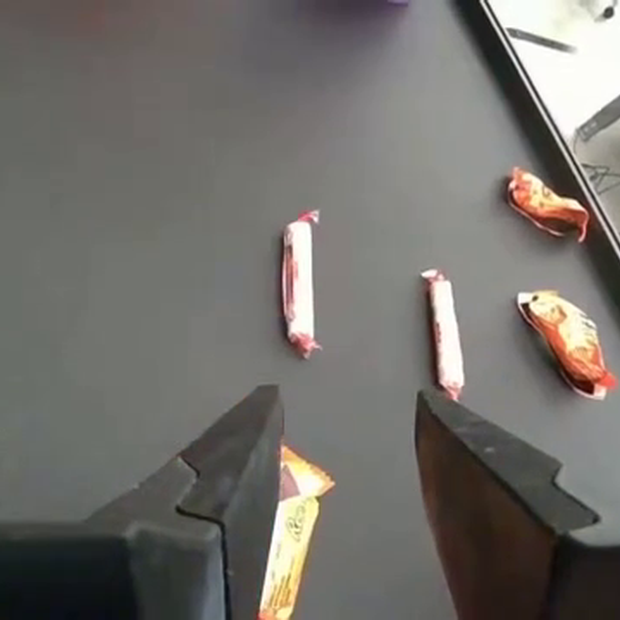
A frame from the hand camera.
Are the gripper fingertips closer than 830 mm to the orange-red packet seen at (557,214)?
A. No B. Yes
B
